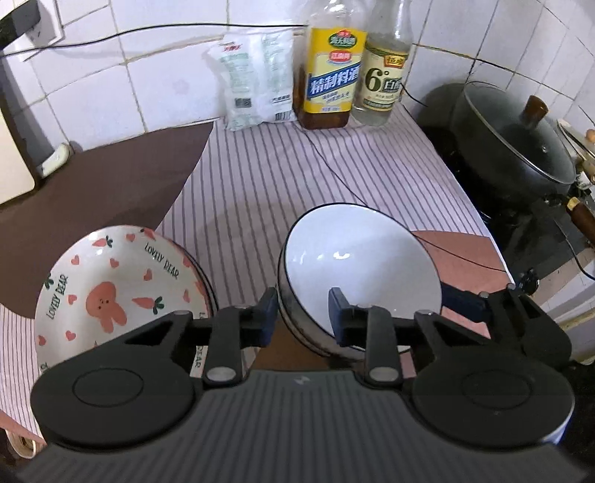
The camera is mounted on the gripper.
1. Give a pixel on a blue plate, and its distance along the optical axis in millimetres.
There isn't a blue plate in this view.
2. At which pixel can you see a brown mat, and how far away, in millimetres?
column 123, row 175, 325 millimetres
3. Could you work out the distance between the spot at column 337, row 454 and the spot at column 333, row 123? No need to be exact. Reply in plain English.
Estimated: 408 millimetres.
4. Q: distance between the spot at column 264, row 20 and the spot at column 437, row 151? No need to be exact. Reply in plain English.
Roughly 358 millimetres.
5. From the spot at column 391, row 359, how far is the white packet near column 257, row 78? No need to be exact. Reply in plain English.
It comes to 361 millimetres.
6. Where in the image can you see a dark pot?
column 517, row 145
